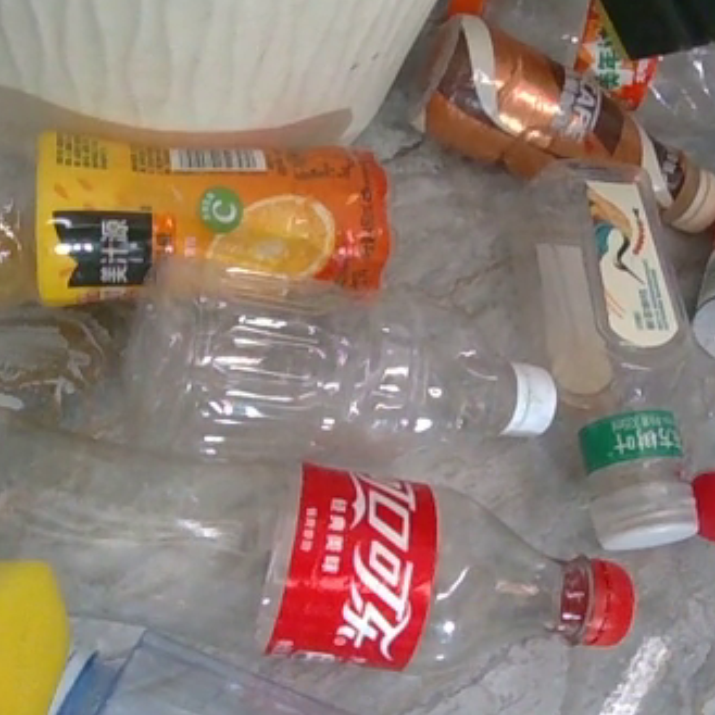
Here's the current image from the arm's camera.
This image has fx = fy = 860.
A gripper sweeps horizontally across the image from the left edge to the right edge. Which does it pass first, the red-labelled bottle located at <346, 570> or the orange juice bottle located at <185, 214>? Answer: The orange juice bottle
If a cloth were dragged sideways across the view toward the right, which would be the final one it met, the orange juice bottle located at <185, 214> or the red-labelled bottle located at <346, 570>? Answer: The red-labelled bottle
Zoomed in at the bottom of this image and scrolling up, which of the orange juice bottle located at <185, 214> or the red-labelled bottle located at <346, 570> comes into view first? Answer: The red-labelled bottle
